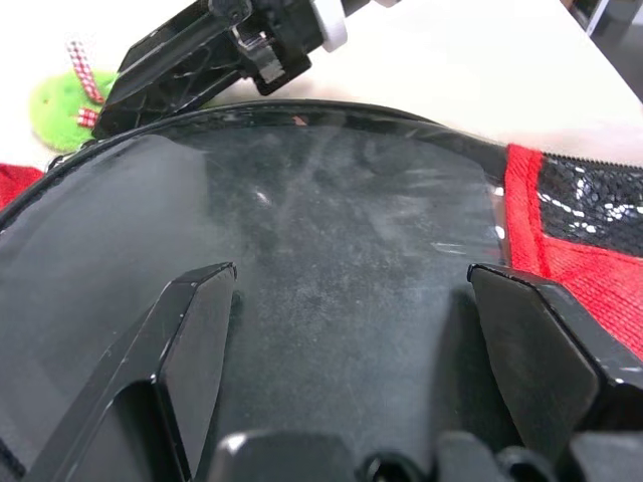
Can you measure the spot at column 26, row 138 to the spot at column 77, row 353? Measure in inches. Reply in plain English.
Between the spot at column 26, row 138 and the spot at column 77, row 353, the distance is 5.2 inches.

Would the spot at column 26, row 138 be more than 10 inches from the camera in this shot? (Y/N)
N

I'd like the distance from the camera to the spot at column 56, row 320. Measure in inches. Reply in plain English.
The spot at column 56, row 320 lies at roughly 4.1 inches from the camera.

